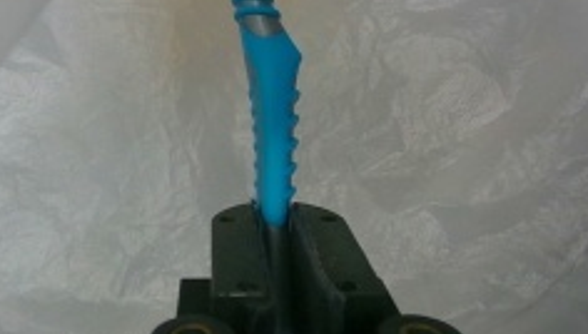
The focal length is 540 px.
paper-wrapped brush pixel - Paper-wrapped brush not found
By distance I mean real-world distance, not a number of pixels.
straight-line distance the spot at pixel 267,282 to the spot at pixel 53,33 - 6.9 inches
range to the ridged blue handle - 3.6 inches
